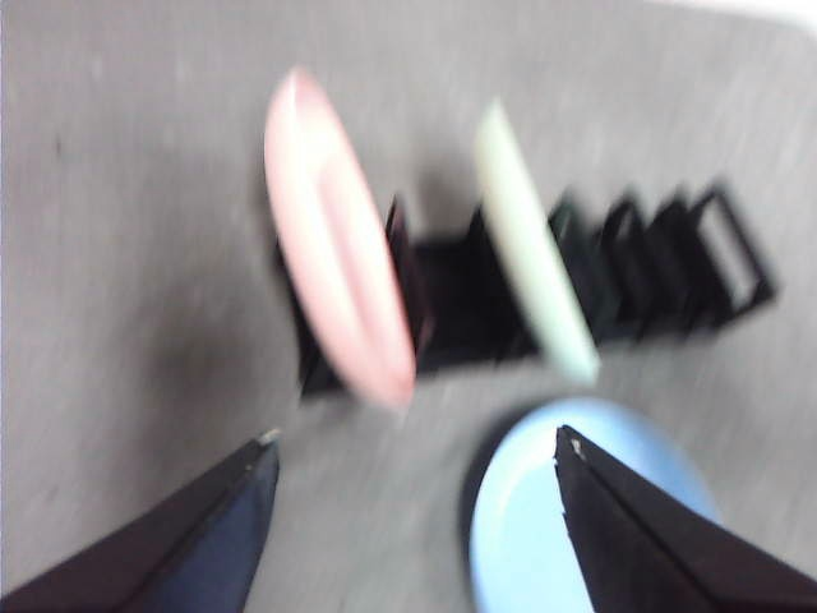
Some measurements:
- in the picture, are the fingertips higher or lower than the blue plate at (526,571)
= higher
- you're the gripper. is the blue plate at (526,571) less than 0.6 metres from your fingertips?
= yes
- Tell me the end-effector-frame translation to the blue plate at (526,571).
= right by 0.074 metres, down by 0.240 metres, forward by 0.207 metres
